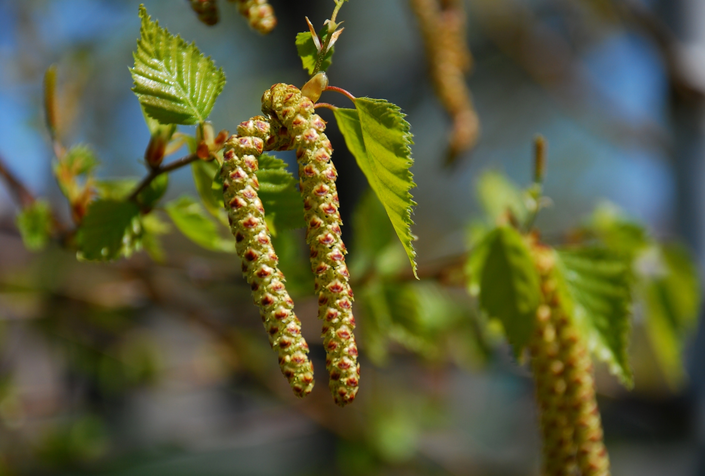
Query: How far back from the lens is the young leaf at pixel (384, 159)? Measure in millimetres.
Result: approx. 111 millimetres
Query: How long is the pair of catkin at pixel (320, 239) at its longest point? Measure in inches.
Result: approx. 1.9 inches
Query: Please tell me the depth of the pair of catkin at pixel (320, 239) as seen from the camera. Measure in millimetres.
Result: approx. 100 millimetres
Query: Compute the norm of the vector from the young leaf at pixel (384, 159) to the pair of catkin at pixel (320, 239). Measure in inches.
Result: approx. 0.8 inches
